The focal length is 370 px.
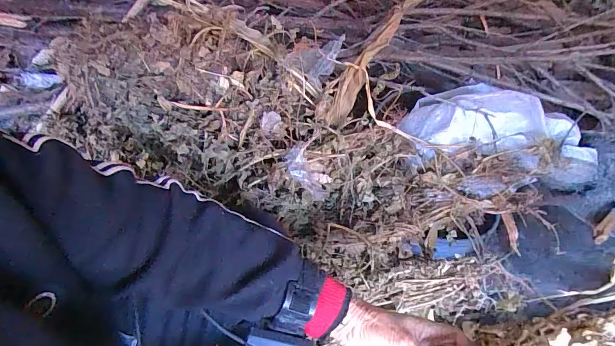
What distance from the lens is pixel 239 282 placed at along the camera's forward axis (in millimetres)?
362

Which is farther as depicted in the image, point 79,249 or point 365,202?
point 365,202

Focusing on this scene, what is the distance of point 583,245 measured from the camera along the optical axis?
2.498 ft

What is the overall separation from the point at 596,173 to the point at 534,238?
0.597 feet

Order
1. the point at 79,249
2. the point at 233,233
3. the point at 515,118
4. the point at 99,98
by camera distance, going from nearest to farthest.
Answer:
the point at 79,249
the point at 233,233
the point at 99,98
the point at 515,118

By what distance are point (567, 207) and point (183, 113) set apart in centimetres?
79.0

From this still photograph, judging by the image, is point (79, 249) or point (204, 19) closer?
point (79, 249)

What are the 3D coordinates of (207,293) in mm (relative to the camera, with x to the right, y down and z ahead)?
(-98, 117, 355)

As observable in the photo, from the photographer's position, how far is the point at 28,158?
0.823ft

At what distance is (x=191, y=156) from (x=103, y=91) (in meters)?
0.198

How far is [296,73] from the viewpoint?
0.752 metres

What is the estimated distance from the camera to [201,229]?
36.6 centimetres

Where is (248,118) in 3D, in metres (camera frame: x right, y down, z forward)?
(-0.112, -0.103, 0.695)

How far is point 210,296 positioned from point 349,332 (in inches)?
5.94

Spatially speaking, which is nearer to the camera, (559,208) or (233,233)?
(233,233)

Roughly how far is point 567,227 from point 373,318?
61.8 cm

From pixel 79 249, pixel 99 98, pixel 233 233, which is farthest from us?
pixel 99 98

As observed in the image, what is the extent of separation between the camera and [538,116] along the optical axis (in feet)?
2.379

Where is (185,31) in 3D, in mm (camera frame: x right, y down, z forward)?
(-229, -265, 681)

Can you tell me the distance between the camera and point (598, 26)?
1.151 metres

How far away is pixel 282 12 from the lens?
3.166ft

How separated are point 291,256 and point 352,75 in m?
0.452

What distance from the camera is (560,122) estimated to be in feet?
2.652
